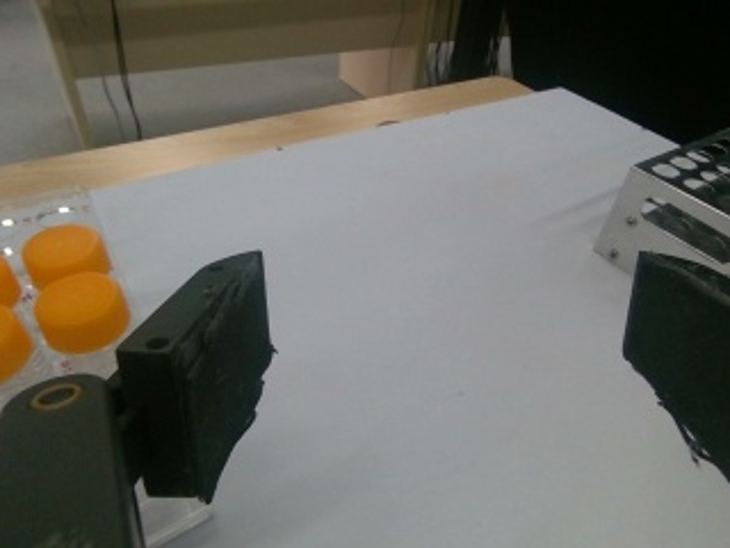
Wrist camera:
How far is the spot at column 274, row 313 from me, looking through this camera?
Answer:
30.1 centimetres
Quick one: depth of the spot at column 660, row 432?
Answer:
25.3 centimetres
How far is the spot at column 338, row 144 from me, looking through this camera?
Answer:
46.3 centimetres
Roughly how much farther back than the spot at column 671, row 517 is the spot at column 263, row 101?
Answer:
188.4 centimetres
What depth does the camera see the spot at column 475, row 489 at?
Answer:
22.5 centimetres
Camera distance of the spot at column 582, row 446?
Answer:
24.5 centimetres
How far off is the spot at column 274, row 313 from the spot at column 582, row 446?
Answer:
18.5 centimetres
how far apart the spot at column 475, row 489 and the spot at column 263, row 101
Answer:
210.4 centimetres
